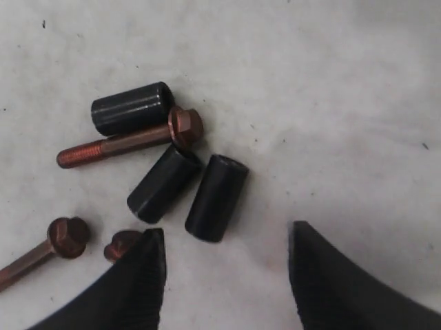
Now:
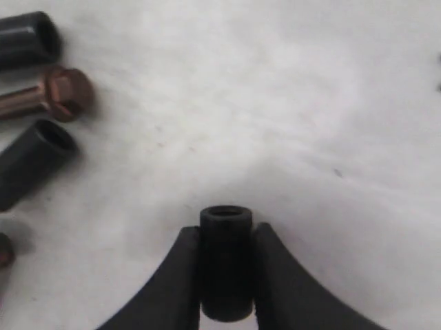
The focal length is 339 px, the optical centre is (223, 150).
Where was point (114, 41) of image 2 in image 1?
[208, 64]
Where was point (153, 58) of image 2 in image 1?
[240, 71]
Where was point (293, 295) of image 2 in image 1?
on the gripper
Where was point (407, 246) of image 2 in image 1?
out of view
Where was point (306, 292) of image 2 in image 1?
on the gripper
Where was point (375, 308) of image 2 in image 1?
out of view
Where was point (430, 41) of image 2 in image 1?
out of view
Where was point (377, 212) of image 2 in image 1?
out of view
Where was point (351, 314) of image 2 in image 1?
on the gripper
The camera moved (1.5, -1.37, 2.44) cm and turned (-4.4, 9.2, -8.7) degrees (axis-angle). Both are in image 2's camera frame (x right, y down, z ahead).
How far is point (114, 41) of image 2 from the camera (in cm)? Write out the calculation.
In image 1: (208, 64)
Lens distortion: small
Without the rotation = (208, 64) rotated by (4.4, -9.2, 8.7) degrees = (168, 28)
Disparity in x = 168 - 114 = 54 px
Pixels from centre = 168 - 223 = -55 px
Depth = (focal length * move right - pixels from centre * move ahead) / disparity = (339 * 1.5 - (-55) * 2.44) / 54 = (508.5 - (-134.2)) / 54 = 642.7 / 54 = 11.9 cm
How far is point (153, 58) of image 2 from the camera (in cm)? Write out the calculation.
In image 1: (240, 71)
Lens distortion: small
Without the rotation = (240, 71) rotated by (4.4, -9.2, 8.7) degrees = (199, 42)
Disparity in x = 199 - 153 = 46 px
Pixels from centre = 199 - 223 = -24 px
Depth = (focal length * move right - pixels from centre * move ahead) / disparity = (339 * 1.5 - (-24) * 2.44) / 46 = (508.5 - (-58.56)) / 46 = 567.06 / 46 = 12.3 cm
